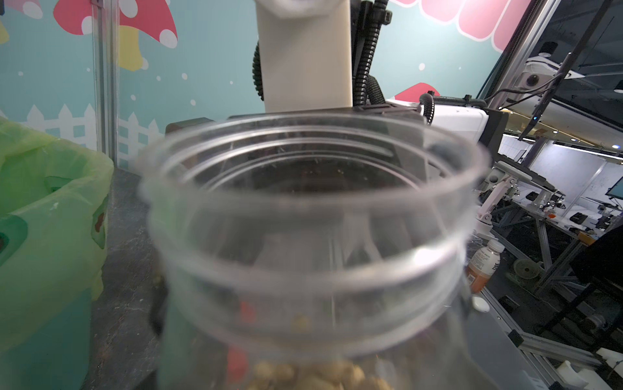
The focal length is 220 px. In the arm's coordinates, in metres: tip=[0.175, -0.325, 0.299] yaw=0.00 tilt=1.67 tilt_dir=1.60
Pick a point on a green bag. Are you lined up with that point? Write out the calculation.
Green bag: at (59, 198)
Spot straight below the gripper: below the image
Gap right in the image ≈ -0.170 m
Gap up in the image ≈ 0.062 m
Image right, in the arm's axes = (cos(yaw), sin(yaw)) = (cos(0.00), sin(0.00)) = (1.000, 0.000)
Image up, in the arm's axes = (-sin(yaw), cos(yaw)) = (0.000, 1.000)
Move = gap right × image right + gap up × image up = -0.170 × (1.000, 0.000) + 0.062 × (0.000, 1.000) = (-0.170, 0.062) m
New position = tip + move = (0.175, -0.325) + (-0.170, 0.062) = (0.005, -0.263) m
Distance to move = √((-0.170)² + 0.062²) = 0.181 m
Lined up (within 0.02 m)? 0.181 ≥ 0.02, so no
